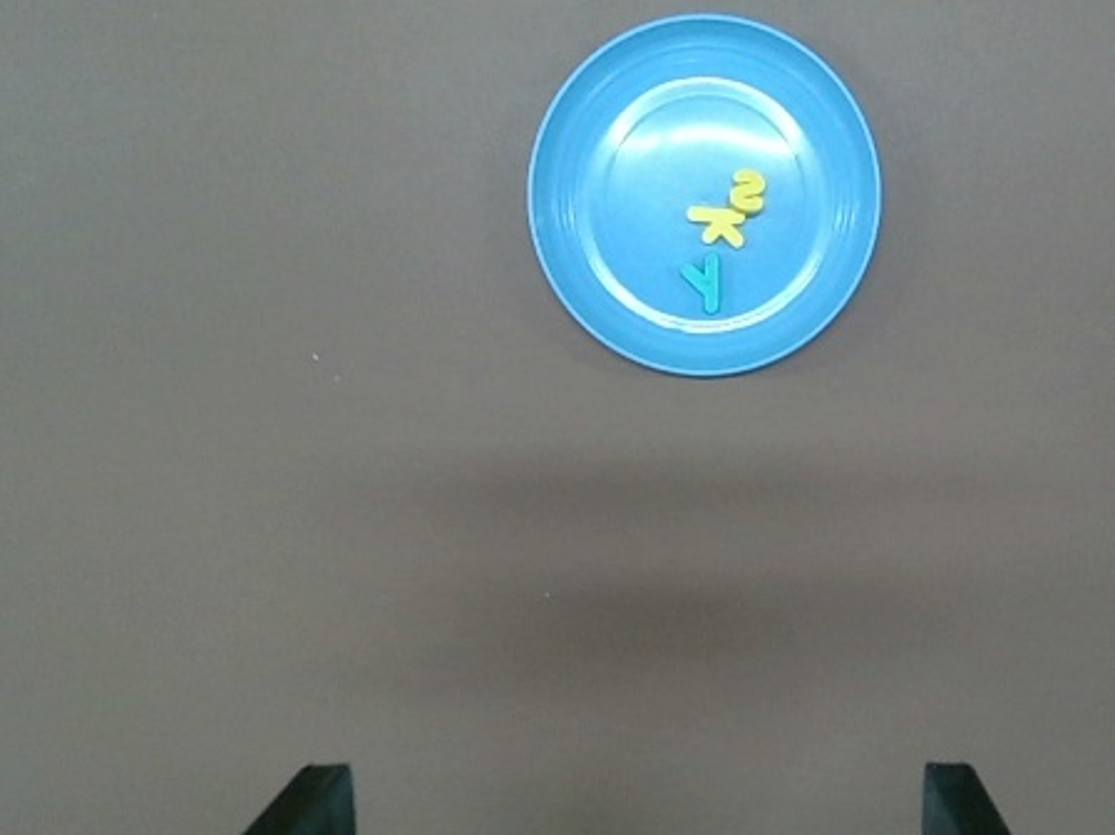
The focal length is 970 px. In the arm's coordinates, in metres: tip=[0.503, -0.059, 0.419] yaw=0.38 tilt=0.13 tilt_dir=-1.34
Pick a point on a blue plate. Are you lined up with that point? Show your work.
Blue plate: at (622, 147)
Going straight down, the gripper lands at: (699, 373)
Error right in the image ≈ -0.041 m
Error up in the image ≈ 0.132 m
Image right, in the arm's axes = (cos(yaw), sin(yaw)) = (cos(0.38), sin(0.38)) = (0.929, 0.371)
Image up, in the arm's axes = (-sin(yaw), cos(yaw)) = (-0.371, 0.929)
Move = error right × image right + error up × image up = -0.041 × (0.929, 0.371) + 0.132 × (-0.371, 0.929) = (-0.087, 0.107) m
New position = tip + move = (0.503, -0.059) + (-0.087, 0.107) = (0.416, 0.048) m
Length of the move = √((-0.087)² + 0.107²) = 0.138 m
Lined up (within 0.02 m)? 0.138 ≥ 0.02, so no
